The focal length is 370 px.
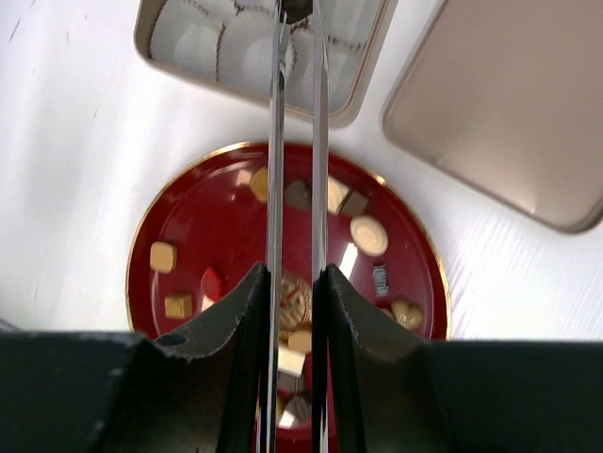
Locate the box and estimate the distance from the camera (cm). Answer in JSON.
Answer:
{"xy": [142, 39], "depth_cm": 29.9}

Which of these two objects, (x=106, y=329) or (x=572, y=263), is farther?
(x=106, y=329)

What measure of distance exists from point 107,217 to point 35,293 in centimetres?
13.8

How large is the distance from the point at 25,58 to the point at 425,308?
1.542 ft

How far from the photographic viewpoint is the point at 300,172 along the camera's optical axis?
0.326m

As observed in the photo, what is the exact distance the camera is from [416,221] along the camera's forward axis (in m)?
0.287

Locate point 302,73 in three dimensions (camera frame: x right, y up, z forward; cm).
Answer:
(0.0, 12.4, 30.0)

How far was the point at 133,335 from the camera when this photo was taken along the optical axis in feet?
0.121

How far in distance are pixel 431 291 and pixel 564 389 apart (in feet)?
0.989

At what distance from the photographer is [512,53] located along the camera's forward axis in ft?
0.931

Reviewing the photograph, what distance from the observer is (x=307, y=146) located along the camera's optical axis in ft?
1.001

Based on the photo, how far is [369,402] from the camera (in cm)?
5.8

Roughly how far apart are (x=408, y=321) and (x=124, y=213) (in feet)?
0.973

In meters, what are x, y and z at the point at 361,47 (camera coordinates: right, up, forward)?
(0.045, 0.136, 0.281)

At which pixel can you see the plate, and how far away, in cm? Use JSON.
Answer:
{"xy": [203, 222], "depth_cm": 35.5}

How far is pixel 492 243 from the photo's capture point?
0.305 metres

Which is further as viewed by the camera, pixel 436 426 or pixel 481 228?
pixel 481 228

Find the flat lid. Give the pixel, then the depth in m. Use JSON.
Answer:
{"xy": [509, 113], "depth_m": 0.290}

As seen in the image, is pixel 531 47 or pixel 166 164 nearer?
pixel 531 47

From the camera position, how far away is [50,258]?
1.336 feet
